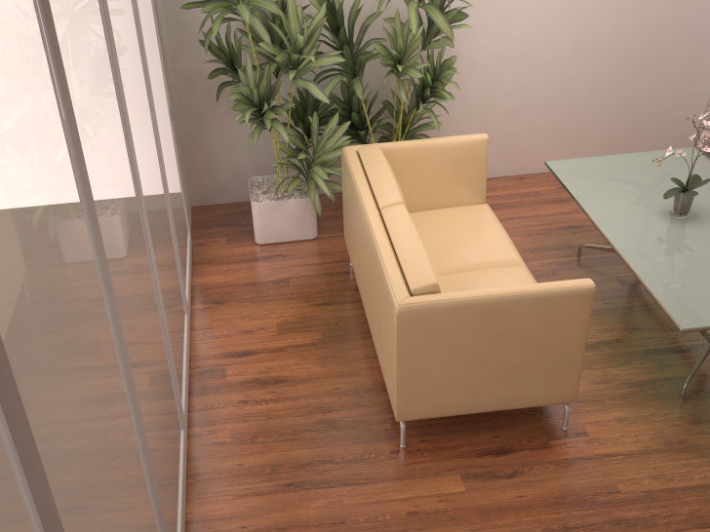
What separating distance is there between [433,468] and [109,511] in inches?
81.3

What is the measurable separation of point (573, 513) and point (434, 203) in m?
2.22

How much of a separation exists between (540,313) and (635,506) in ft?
3.02

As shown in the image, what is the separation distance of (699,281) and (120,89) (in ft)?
9.06

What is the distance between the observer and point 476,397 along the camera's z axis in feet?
12.9

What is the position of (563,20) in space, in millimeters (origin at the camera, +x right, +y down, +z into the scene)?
(1394, -1635, 6110)

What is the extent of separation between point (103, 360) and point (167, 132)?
2909mm

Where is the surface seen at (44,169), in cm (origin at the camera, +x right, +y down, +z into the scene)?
(-68, -21, 188)

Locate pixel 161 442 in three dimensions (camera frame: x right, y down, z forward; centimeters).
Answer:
(-74, 67, 321)

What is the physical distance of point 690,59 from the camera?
6.39m

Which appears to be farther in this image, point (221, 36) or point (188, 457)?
point (221, 36)

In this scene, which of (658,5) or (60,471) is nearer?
(60,471)

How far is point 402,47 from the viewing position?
16.9 feet

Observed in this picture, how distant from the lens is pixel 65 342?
6.14 feet

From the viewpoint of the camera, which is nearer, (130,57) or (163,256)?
(130,57)

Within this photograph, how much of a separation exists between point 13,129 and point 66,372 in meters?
0.53

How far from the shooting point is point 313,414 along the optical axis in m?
4.25

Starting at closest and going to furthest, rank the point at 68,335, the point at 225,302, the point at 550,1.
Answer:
the point at 68,335
the point at 225,302
the point at 550,1

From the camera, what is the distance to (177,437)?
3.73m

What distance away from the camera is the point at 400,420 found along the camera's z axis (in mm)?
3935

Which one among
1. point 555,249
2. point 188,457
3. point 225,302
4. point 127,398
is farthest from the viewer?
point 555,249

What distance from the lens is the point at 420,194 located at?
17.2 feet

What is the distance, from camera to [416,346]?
12.2 ft
